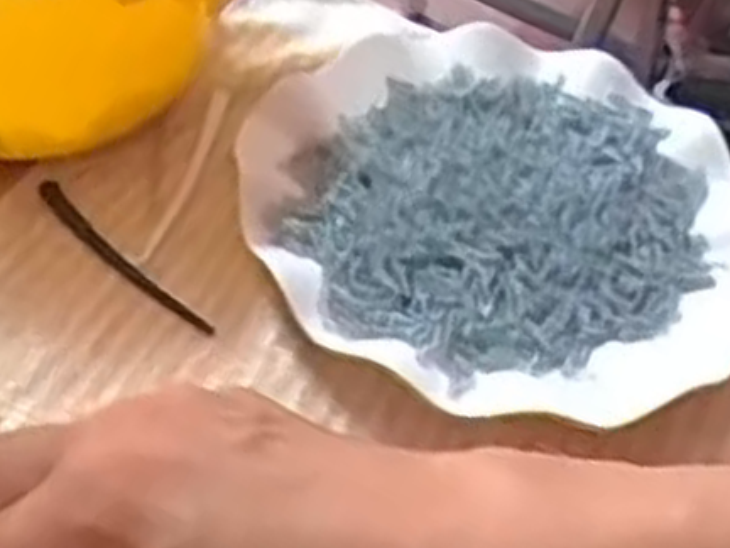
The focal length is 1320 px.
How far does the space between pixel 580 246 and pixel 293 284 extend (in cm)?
10.4

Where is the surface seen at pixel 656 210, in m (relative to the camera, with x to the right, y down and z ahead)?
(0.104, -0.023, 0.477)

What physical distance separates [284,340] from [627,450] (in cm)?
11.1

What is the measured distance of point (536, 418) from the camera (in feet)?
1.33

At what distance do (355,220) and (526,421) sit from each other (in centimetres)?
9.2

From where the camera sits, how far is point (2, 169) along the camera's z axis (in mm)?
460

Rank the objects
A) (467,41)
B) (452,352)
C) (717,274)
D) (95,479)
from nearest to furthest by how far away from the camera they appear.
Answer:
1. (95,479)
2. (452,352)
3. (717,274)
4. (467,41)

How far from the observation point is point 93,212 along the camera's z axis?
46.1cm

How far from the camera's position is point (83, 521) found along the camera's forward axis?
29.6cm

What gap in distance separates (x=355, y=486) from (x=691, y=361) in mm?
164

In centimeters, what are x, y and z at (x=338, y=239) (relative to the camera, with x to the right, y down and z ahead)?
(-0.9, -1.2, 44.1)

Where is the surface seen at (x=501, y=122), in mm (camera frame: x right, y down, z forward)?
(51, -57, 495)

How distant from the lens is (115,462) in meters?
0.30

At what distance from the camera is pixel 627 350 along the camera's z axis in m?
0.44

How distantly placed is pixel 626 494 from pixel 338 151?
0.20m

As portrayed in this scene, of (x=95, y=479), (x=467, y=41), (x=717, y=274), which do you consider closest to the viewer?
(x=95, y=479)

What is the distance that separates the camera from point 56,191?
0.46m

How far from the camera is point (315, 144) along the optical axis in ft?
1.56

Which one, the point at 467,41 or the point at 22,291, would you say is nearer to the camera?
the point at 22,291

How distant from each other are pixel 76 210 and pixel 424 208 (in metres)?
0.12

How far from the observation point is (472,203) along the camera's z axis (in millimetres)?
464

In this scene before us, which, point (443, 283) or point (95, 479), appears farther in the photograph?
point (443, 283)
